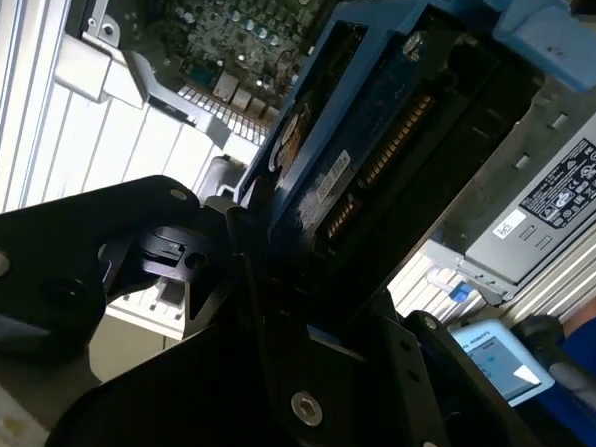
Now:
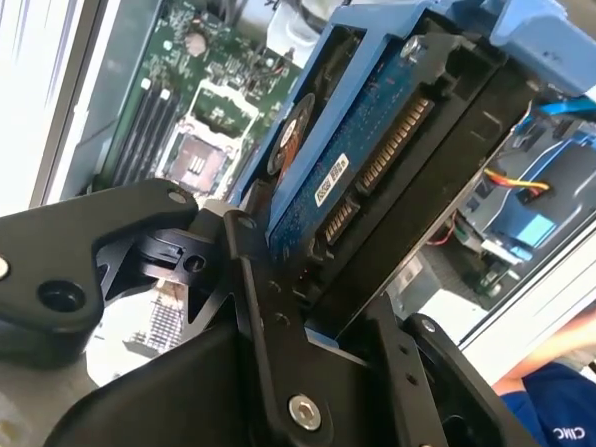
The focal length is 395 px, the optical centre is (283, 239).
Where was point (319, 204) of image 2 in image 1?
moved
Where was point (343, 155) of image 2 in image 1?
moved
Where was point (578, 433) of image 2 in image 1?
out of view
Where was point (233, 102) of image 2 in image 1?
out of view
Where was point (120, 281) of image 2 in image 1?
on the gripper
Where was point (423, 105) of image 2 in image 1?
moved
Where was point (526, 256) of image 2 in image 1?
out of view
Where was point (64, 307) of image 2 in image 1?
on the gripper
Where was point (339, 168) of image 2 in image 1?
moved
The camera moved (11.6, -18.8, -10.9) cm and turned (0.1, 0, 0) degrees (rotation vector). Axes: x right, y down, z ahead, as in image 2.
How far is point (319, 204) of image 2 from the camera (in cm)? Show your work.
Same point in image 1: it moved, so can't triangulate
Depth by eye: about 10.5 cm
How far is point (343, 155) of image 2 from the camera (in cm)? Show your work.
Same point in image 1: it moved, so can't triangulate
Depth by eye: about 10.3 cm
